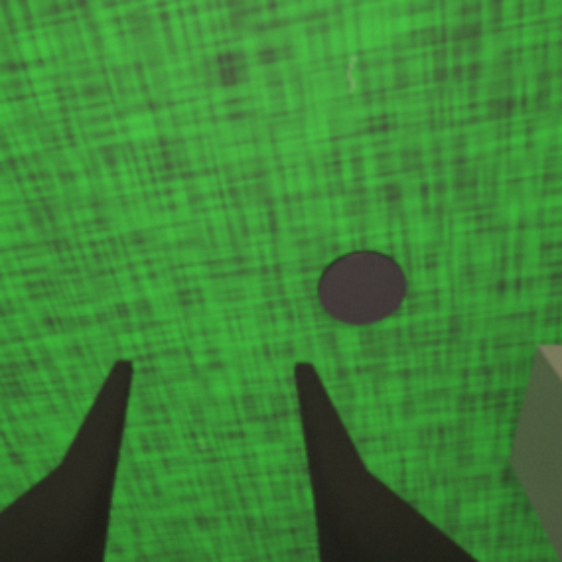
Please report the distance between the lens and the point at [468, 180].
Maybe 138 millimetres.

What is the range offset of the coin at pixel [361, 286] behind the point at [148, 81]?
33 millimetres more distance.

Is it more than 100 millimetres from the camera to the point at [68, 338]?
Yes

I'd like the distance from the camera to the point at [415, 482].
It's roughly 199 millimetres from the lens.

